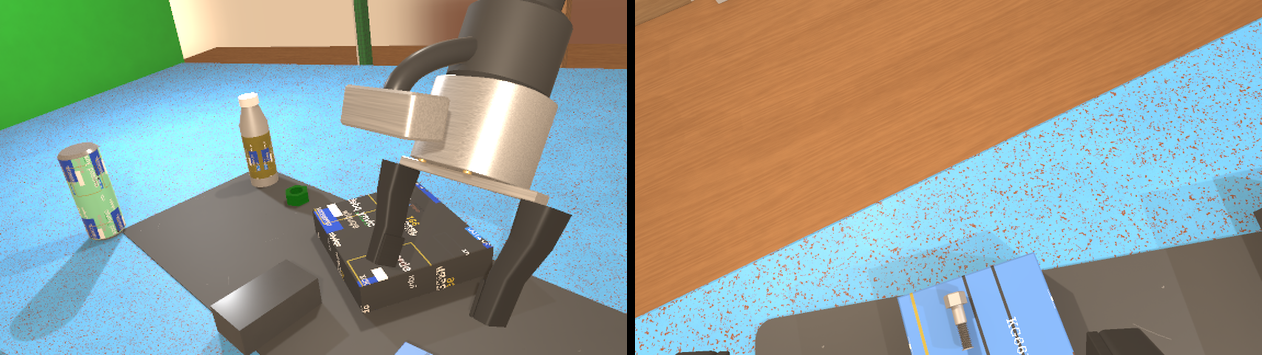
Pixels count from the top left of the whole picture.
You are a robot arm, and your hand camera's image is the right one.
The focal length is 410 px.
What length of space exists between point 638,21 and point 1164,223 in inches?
71.06

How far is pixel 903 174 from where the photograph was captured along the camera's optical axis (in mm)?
1143

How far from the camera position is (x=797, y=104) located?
1263mm

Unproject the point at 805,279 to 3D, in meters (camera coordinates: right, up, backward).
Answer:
(-0.087, -0.062, -0.249)

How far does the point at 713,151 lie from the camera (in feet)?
4.036

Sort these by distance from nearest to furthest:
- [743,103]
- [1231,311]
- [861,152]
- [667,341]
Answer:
1. [1231,311]
2. [667,341]
3. [861,152]
4. [743,103]

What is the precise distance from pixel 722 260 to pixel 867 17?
0.871 metres

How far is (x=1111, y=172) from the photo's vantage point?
0.255 m

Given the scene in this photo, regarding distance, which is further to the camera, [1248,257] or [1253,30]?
[1253,30]

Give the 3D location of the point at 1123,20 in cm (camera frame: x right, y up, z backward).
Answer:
(53.7, 48.2, -126.0)

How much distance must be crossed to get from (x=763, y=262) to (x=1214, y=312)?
0.262 meters

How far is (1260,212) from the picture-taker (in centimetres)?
23.0

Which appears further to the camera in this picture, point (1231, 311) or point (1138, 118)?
point (1138, 118)

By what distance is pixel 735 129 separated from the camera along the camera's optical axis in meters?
1.251

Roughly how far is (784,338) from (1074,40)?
1233mm

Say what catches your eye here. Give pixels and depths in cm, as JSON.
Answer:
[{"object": "bolt", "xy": [959, 316], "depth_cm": 19.4}]

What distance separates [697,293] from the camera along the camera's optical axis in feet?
0.829

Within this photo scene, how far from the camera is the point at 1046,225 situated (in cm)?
24.7
